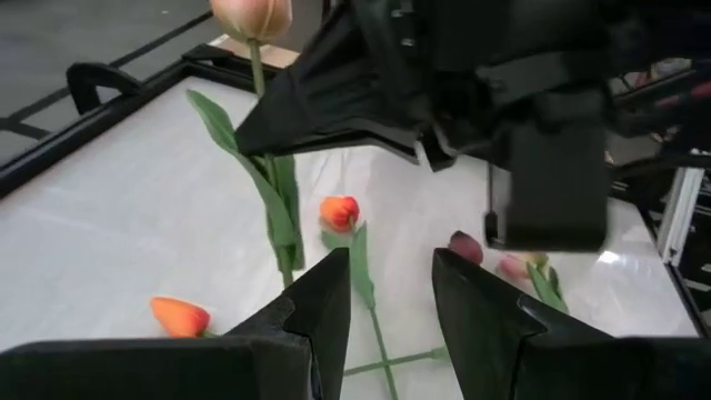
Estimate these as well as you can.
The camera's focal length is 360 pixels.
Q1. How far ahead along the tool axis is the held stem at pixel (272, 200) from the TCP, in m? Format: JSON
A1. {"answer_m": 0.049}

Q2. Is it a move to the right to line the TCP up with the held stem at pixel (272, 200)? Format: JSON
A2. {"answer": false}

